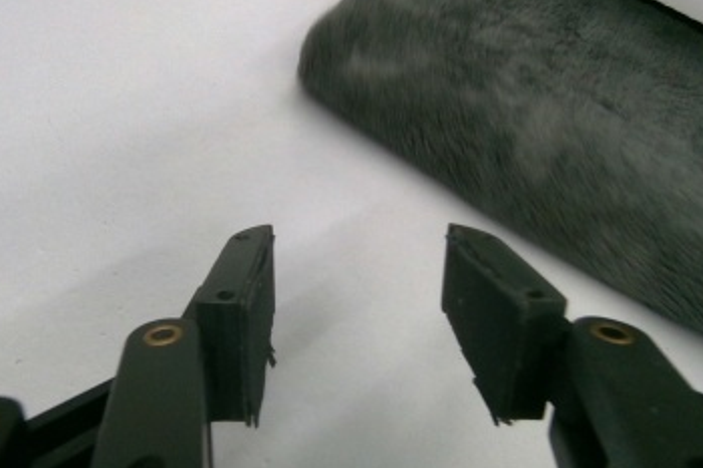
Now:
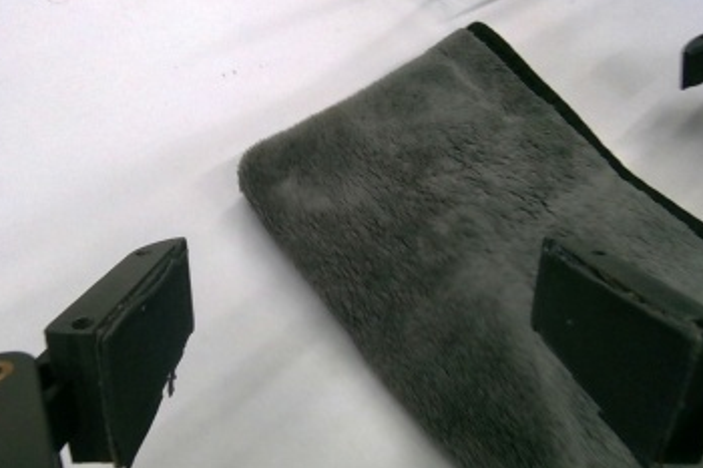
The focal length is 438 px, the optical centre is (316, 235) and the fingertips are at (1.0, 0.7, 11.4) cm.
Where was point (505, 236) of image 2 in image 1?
[558, 68]
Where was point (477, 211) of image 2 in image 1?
[529, 56]
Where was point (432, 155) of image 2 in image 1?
[472, 10]
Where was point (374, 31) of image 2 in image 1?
out of view
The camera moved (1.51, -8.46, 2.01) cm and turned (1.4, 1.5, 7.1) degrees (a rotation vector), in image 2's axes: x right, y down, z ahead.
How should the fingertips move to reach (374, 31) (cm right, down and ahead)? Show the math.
Same point in image 1: out of view, so can't triangulate
Estimated depth ≈ 26.2 cm
Right of the camera = (x − centre x) × depth / focal length = (374 − 316) × 26.2 / 438 = 3.5 cm
Down from the camera = (y − centre y) × depth / focal length = (31 − 235) × 26.2 / 438 = -12.2 cm
Offset = (right, down, depth) − fingertips = (3.5, -12.2, 26.2) − (1.0, 0.7, 11.4) = (2.5, -12.9, 14.8) cm
Between the fingers? no
